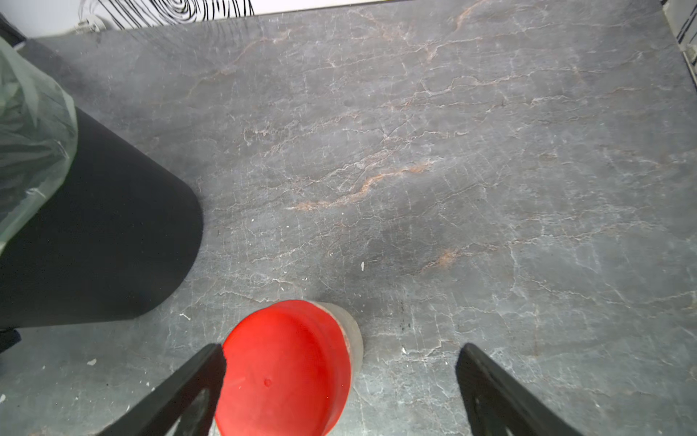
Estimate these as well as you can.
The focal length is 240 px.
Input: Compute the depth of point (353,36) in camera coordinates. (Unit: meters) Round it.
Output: Approx. 0.37 m.
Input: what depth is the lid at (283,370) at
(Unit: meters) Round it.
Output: Approx. 0.12 m.
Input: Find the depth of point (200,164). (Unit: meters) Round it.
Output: Approx. 0.34 m.
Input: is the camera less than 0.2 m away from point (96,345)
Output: No.
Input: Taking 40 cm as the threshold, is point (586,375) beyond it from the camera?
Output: No.
